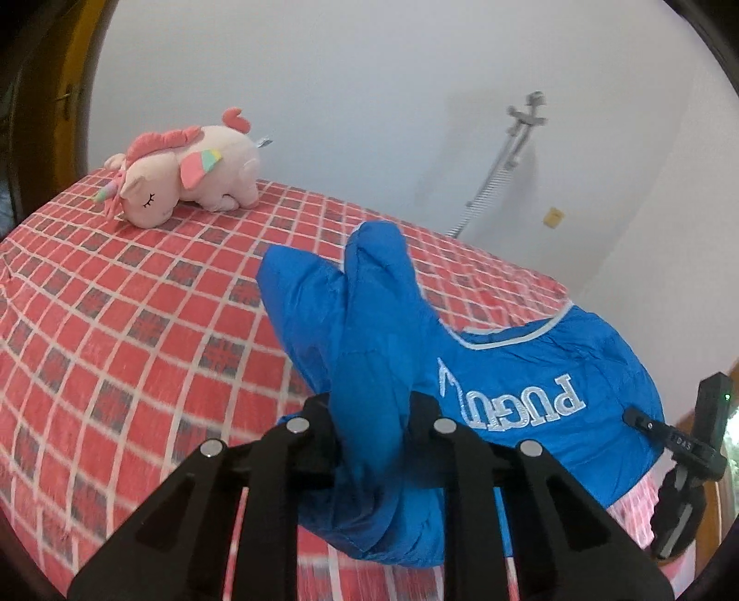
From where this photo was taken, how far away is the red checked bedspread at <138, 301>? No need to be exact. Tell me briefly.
Approximately 25 cm.
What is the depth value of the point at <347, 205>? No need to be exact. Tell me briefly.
About 65 cm from the camera.
